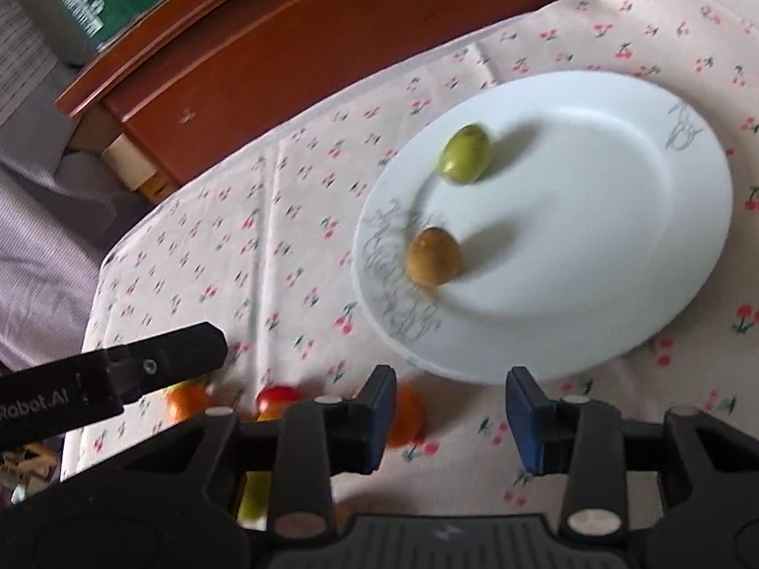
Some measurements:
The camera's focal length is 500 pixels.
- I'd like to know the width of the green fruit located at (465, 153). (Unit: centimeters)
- I'd say 2.8 centimeters.
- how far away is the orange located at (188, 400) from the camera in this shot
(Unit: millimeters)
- I'd estimate 258 millimeters.
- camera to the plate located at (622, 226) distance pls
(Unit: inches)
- It's 9.1 inches away.
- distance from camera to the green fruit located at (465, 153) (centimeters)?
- 27.8 centimeters or so.
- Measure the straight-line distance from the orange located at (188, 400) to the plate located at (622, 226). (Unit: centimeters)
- Estimated: 25.8 centimeters.
